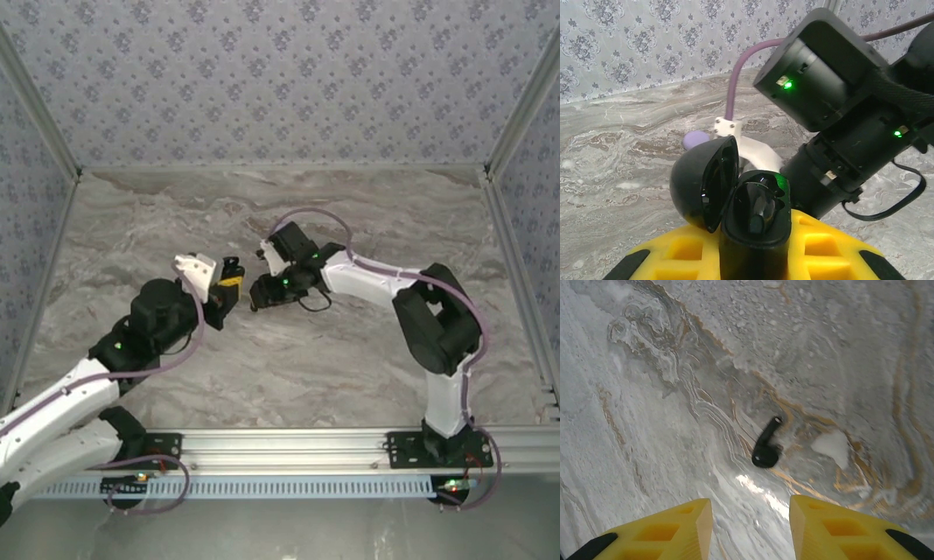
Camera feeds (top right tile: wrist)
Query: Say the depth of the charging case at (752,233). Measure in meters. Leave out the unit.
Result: 0.061
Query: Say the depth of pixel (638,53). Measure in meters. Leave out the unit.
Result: 0.518
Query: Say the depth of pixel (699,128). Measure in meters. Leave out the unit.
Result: 0.469
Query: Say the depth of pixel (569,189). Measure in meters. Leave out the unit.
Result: 0.333
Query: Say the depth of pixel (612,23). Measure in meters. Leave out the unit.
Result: 0.456
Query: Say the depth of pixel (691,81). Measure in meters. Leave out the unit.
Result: 0.597
